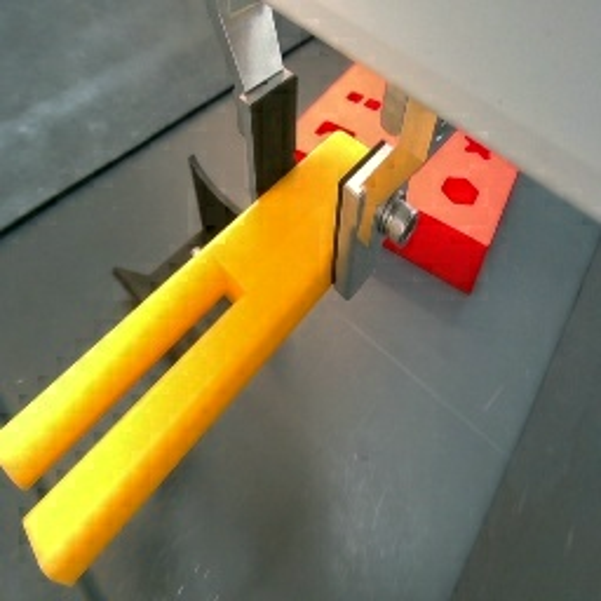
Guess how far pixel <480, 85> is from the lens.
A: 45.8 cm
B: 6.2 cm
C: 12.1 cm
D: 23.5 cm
B
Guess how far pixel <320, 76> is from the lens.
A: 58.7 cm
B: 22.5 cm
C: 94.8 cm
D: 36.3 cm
A
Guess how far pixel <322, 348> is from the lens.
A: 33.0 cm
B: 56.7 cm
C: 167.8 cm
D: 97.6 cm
A
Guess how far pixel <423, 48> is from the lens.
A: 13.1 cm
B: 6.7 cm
B
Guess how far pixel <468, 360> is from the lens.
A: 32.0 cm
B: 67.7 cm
A
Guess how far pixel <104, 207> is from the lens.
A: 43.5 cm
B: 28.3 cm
A
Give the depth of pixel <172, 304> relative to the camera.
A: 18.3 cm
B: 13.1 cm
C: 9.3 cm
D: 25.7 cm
B
